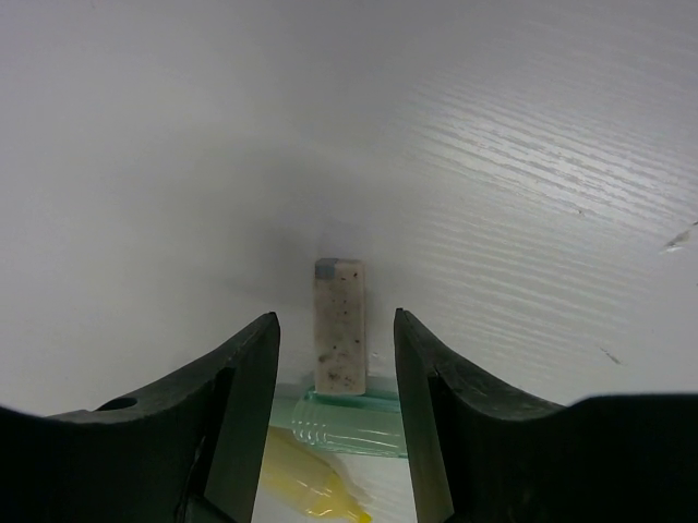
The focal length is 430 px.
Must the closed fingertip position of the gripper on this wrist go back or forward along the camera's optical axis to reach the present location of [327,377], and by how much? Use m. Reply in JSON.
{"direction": "forward", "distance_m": 0.028}

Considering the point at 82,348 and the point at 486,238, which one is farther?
the point at 82,348

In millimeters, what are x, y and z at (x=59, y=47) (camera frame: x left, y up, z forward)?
(116, 87, 170)

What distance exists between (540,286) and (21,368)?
0.770ft

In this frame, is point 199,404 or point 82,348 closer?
point 199,404

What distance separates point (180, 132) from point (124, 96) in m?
0.027

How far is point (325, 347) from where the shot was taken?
0.175 m

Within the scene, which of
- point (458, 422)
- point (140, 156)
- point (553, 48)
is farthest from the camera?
point (140, 156)

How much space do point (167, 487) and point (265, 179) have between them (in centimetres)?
12.8

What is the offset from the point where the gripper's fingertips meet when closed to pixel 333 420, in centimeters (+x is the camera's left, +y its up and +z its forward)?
(0.2, -4.5, 2.9)

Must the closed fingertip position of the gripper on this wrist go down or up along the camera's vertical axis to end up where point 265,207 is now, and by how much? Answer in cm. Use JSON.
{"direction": "up", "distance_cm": 4.2}

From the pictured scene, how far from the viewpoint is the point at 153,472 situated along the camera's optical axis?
57mm

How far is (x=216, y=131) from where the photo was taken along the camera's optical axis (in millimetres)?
170

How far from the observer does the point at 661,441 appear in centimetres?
3.1

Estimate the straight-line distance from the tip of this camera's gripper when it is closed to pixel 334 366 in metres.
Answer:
0.035

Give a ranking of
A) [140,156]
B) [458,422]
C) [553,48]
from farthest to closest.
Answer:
[140,156], [553,48], [458,422]

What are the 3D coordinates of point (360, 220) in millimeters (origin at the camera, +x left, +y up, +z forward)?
(-4, 17, 170)

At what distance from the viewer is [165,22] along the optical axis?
164mm

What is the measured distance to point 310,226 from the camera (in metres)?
0.173

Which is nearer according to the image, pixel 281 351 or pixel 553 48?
pixel 553 48

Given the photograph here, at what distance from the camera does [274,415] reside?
0.183 m

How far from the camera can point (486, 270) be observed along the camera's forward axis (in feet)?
0.552

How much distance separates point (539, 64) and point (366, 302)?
0.109 m

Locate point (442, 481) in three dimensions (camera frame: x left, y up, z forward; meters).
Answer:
(-0.015, -0.037, 0.073)

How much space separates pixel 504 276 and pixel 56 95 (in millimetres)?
195

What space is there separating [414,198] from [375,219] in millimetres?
17

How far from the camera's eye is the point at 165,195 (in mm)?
177
